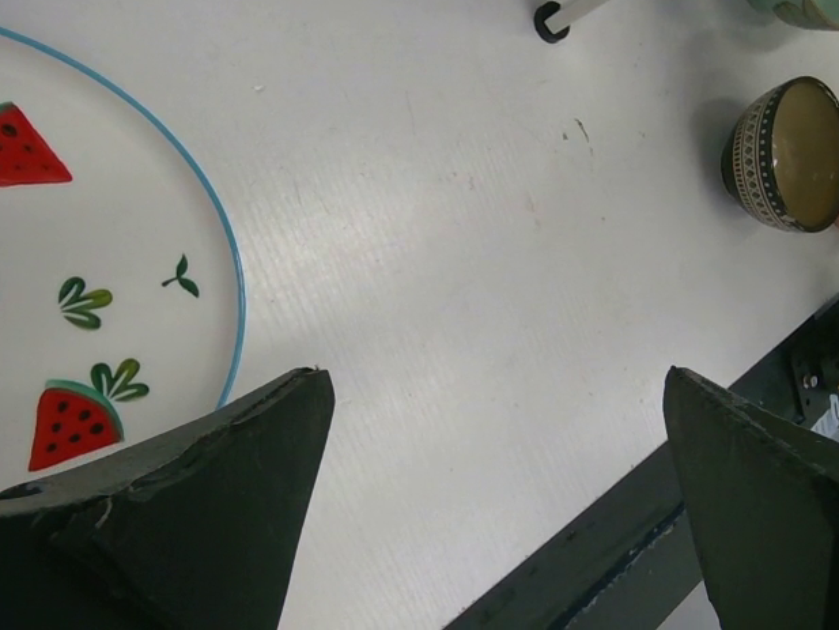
| the brown bowl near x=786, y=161 horizontal offset from tool tip | 215 mm to the right. |
| the white plate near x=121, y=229 horizontal offset from tool tip | 156 mm to the left. |
